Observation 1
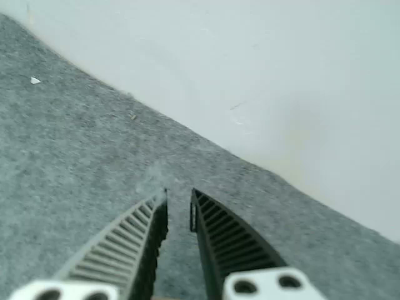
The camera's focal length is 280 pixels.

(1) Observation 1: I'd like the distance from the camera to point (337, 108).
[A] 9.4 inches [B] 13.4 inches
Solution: A
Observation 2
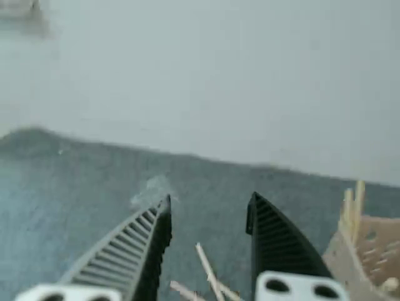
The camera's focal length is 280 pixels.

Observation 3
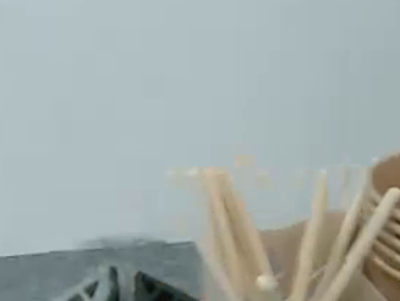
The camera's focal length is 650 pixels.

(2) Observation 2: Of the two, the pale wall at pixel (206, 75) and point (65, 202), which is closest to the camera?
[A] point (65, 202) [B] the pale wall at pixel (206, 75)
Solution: A
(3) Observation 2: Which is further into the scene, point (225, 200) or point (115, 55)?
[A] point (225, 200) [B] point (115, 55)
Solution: B
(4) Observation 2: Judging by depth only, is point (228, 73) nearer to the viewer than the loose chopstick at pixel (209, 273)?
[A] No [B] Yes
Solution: A
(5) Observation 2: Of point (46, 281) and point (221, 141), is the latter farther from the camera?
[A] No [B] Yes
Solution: B
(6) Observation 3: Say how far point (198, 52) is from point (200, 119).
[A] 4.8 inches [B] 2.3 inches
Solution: B
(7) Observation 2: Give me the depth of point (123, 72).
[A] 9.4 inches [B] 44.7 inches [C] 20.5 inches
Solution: C
